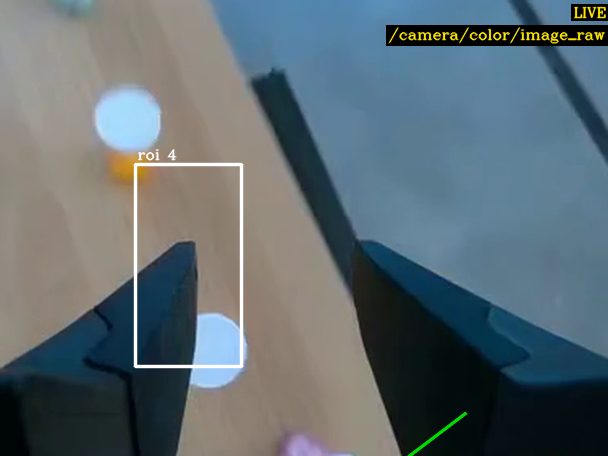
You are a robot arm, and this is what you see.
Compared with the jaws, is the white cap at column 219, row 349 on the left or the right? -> Left, judging by the image.
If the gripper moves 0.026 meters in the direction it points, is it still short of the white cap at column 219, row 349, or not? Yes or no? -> yes
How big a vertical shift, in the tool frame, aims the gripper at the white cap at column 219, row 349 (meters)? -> Just 0.073 meters down.
